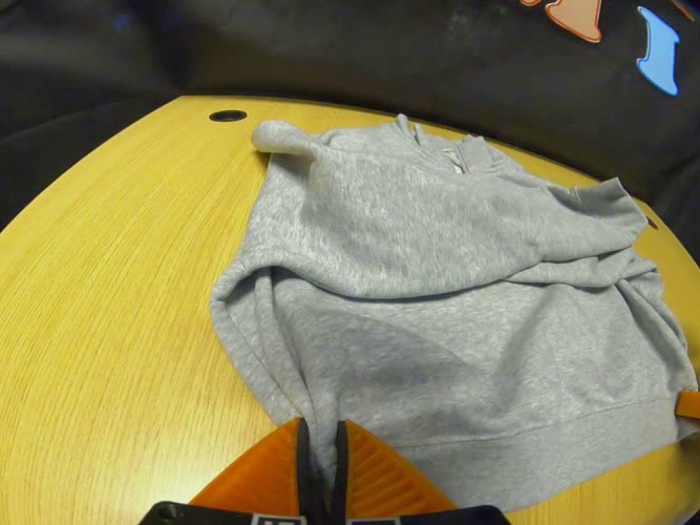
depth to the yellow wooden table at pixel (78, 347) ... 14 centimeters.
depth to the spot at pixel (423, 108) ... 50 centimeters.
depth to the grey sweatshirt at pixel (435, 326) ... 19 centimeters.
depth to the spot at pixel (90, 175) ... 27 centimeters.
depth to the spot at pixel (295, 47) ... 41 centimeters.
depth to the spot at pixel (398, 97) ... 49 centimeters.
